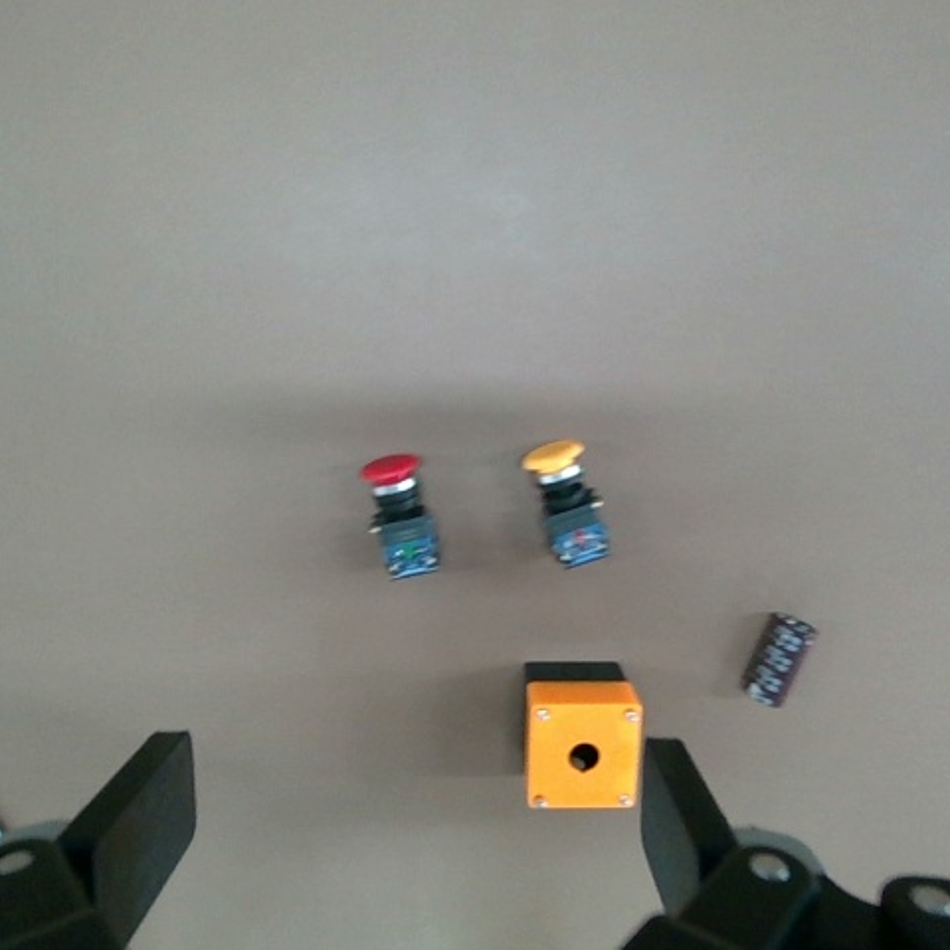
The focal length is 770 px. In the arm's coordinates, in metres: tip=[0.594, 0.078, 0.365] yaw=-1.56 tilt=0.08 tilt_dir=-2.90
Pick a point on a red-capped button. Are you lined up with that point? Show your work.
Red-capped button: pixel (388, 470)
Where the gripper would land: (445, 464)
Gap right in the image ≈ -0.036 m
Gap up in the image ≈ 0.001 m
Image right, in the arm's axes = (cos(yaw), sin(yaw)) = (cos(-1.56), sin(-1.56)) = (0.011, -1.000)
Image up, in the arm's axes = (-sin(yaw), cos(yaw)) = (1.000, 0.011)
Move = gap right × image right + gap up × image up = -0.036 × (0.011, -1.000) + 0.001 × (1.000, 0.011) = (0.001, 0.036) m
Target = tip + move = (0.594, 0.078) + (0.001, 0.036) = (0.595, 0.114) m
Distance to move = √(0.001² + 0.036²) = 0.036 m
Lined up (within 0.02 m)? 0.036 ≥ 0.02, so no
